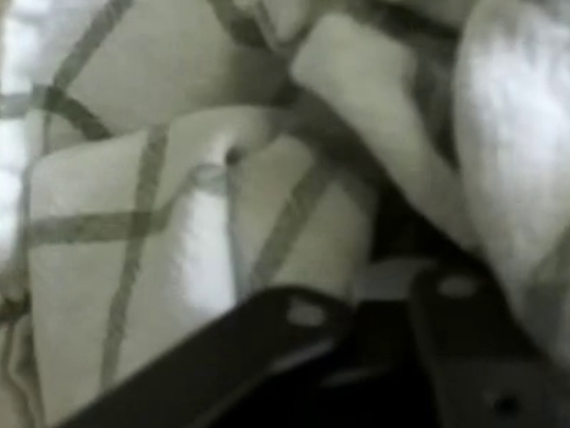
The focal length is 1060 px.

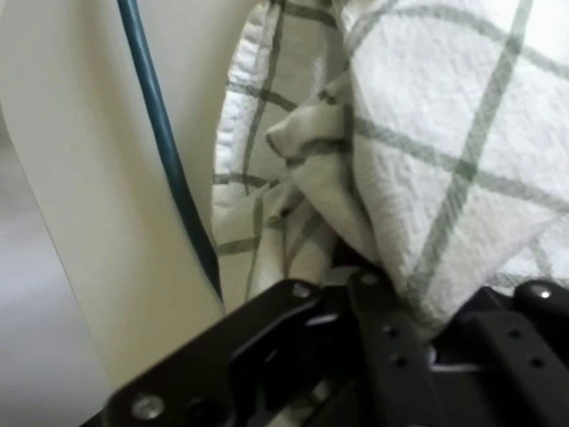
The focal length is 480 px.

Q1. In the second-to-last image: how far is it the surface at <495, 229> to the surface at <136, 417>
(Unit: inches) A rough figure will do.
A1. Approximately 2 inches.

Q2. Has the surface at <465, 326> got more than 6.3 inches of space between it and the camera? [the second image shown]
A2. no

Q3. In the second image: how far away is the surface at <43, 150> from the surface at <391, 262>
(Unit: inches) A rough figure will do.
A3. Around 9 inches, point to point.

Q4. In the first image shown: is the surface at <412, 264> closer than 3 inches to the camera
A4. no

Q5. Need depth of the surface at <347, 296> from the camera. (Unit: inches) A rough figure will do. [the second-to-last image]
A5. Its depth is about 6 inches.

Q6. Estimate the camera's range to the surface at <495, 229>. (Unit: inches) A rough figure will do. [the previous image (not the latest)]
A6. 5 inches, roughly.

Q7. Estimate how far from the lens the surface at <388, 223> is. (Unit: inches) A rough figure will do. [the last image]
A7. Close to 5 inches.

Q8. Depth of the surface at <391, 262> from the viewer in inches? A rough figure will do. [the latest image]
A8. It's 5 inches away.

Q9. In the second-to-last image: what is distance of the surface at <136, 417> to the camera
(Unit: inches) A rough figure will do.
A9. Close to 4 inches.

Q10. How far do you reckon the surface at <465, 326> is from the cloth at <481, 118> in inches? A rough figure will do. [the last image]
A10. About 2 inches.

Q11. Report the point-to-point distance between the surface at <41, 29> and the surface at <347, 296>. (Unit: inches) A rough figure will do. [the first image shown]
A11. Close to 3 inches.

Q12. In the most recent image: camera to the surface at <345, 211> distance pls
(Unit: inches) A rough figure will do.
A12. Maybe 5 inches.

